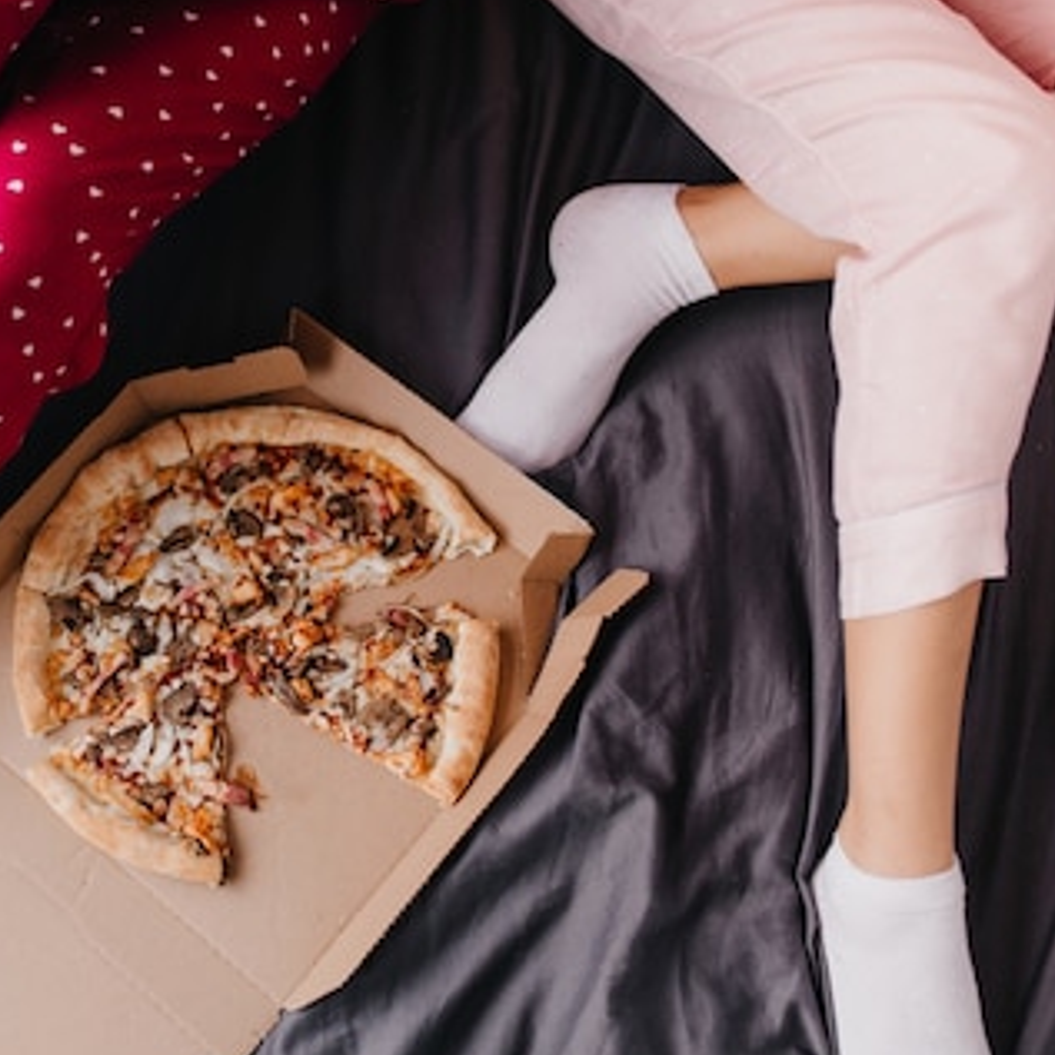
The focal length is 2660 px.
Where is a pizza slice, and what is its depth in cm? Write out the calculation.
Pixel: (327, 500)
Edge pixels: (191, 447), (490, 550)
Size in the image = √((490 − 191)² + (550 − 447)²) = 316 px
Physical size ≈ 19.6 cm
Distance = focal length × physical size / size in the image = 2660 × 19.6 / 316 = 165.0 cm
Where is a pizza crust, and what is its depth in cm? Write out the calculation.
Pixel: (204, 610)
Edge pixels: (11, 670), (494, 530)
Size in the image = √((494 − 11)² + (670 − 530)²) = 503 px
Physical size ≈ 30.8 cm
Distance = focal length × physical size / size in the image = 2660 × 30.8 / 503 = 162.9 cm
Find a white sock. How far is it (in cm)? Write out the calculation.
Pixel: (587, 321)
Edge pixels: (504, 454), (673, 188)
Size in the image = √((673 − 504)² + (454 − 188)²) = 315 px
Physical size ≈ 19.5 cm
Distance = focal length × physical size / size in the image = 2660 × 19.5 / 315 = 164.7 cm
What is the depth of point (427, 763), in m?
1.587
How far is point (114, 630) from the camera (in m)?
1.626
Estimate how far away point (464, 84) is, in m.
1.710
